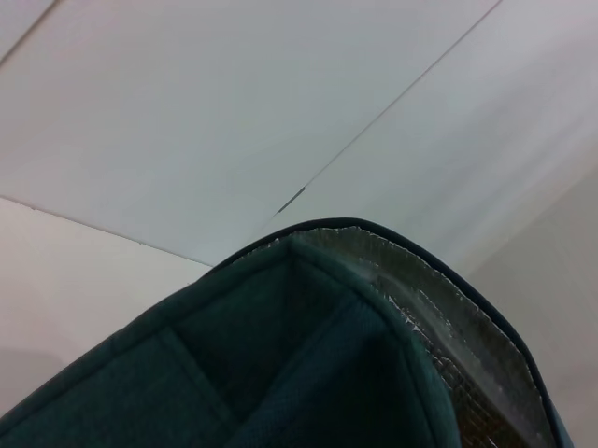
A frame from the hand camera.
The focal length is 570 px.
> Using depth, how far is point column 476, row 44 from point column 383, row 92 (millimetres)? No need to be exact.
About 143 millimeters
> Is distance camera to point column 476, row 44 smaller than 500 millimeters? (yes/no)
No
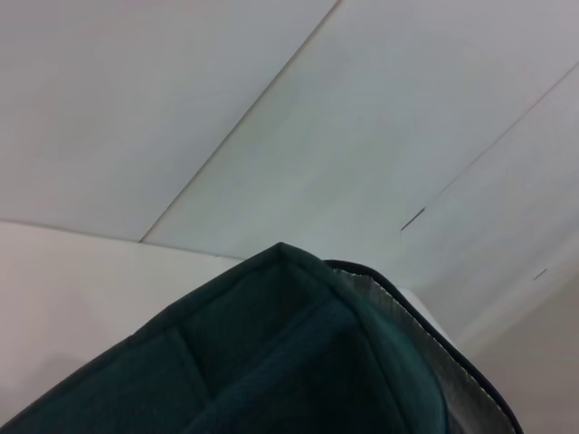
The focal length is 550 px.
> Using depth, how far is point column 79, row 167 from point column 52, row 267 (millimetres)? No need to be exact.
About 75 millimeters
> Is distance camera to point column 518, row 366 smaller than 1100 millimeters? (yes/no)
No
